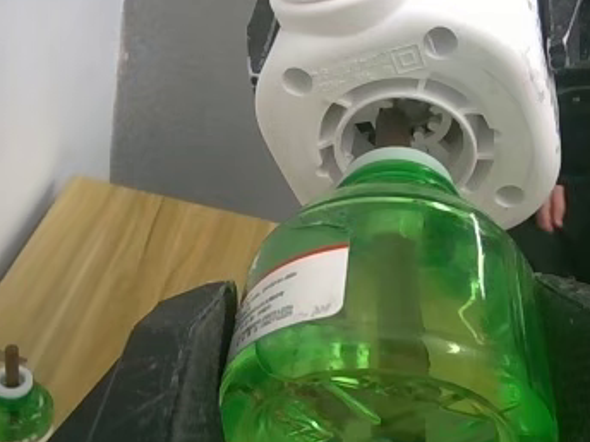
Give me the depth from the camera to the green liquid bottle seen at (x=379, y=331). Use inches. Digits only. 3.0
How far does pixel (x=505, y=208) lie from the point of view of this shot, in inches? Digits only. 5.0
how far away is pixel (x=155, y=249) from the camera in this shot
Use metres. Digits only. 0.569
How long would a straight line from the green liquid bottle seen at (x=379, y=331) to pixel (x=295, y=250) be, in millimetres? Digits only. 20
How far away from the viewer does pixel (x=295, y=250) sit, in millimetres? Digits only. 91
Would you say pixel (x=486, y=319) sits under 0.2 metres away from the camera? yes
